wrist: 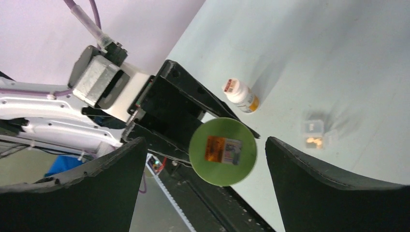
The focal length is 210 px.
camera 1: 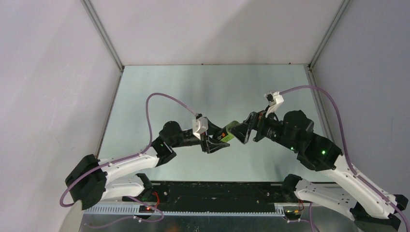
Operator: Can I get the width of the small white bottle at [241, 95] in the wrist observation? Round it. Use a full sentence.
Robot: The small white bottle at [241, 95] in the wrist observation is roughly 5 cm across.
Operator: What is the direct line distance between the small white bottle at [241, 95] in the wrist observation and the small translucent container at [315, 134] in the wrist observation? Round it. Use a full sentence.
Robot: A straight line from the small white bottle at [241, 95] in the wrist observation to the small translucent container at [315, 134] in the wrist observation would be 16 cm long.
